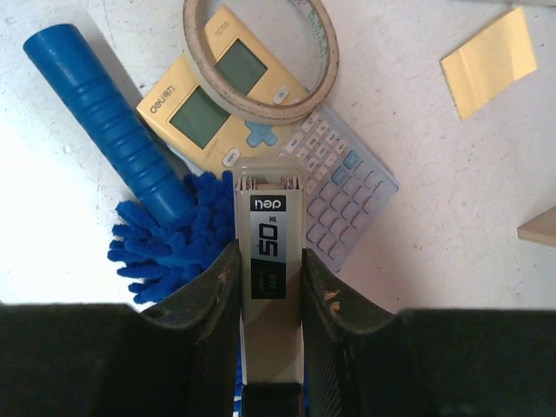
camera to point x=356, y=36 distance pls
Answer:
That's 9 in.
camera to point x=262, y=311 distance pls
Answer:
That's 5 in.
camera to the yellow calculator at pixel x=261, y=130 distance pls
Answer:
That's 8 in.
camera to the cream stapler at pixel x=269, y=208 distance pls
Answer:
That's 5 in.
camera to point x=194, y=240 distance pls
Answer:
That's 7 in.
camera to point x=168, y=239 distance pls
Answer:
That's 7 in.
